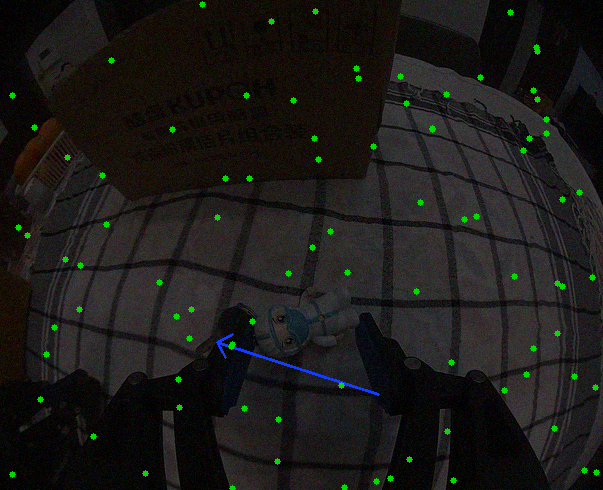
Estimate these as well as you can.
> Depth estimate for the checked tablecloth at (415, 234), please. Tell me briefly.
From the lens, the checked tablecloth at (415, 234) is about 15.7 centimeters away.
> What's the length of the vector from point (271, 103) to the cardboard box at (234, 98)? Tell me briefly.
A straight line from point (271, 103) to the cardboard box at (234, 98) would be 2.1 centimeters long.
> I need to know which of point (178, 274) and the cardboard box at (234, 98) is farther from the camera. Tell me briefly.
Comparing the cardboard box at (234, 98) and point (178, 274), the more distant object is point (178, 274).
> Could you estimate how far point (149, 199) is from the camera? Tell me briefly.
From the viewpoint of this photo, point (149, 199) is 18.1 centimeters away.
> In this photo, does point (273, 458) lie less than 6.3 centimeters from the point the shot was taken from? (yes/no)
no
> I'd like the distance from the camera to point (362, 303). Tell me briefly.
Point (362, 303) has a depth from the camera of 14.1 centimeters.
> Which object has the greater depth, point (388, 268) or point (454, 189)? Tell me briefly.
Given point (388, 268) and point (454, 189), the farther one from the lens is point (454, 189).
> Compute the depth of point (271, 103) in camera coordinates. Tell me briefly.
Point (271, 103) has a depth from the camera of 10.8 centimeters.
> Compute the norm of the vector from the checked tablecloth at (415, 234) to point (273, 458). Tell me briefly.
The estimated distance from point (273, 458) to the checked tablecloth at (415, 234) is 18.3 centimeters.
